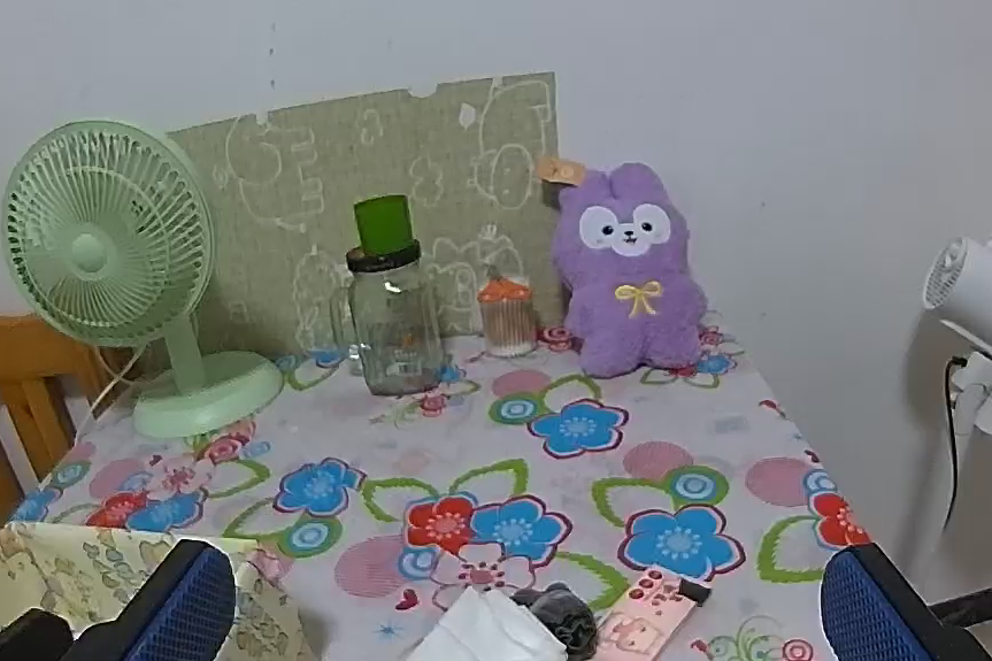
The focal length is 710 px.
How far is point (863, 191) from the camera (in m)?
0.76
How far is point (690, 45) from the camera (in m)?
0.70
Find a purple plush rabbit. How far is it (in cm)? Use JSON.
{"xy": [618, 246], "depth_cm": 67.2}
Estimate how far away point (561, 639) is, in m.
0.33
